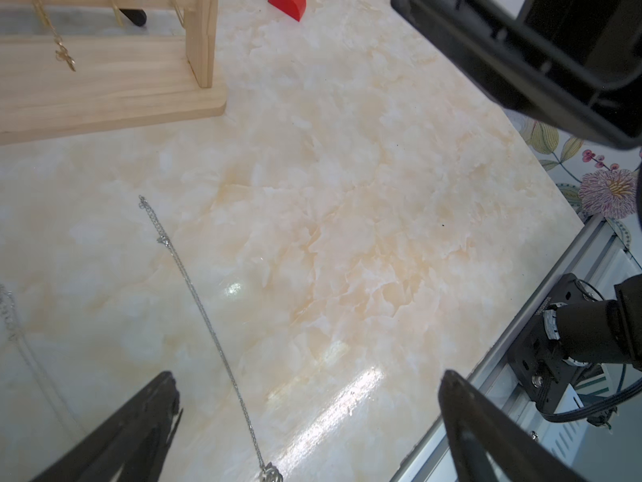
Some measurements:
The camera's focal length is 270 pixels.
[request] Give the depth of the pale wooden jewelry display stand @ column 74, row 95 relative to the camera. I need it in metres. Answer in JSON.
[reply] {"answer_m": 0.207}
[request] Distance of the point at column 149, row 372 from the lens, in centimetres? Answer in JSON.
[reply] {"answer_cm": 18.4}
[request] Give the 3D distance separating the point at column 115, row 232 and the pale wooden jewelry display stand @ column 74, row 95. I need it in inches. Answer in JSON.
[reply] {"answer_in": 4.4}
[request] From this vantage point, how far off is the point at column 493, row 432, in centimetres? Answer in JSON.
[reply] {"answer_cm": 7.2}
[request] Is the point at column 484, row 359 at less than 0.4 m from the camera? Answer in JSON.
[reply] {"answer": true}
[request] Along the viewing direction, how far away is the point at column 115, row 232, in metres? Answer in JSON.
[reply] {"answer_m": 0.201}
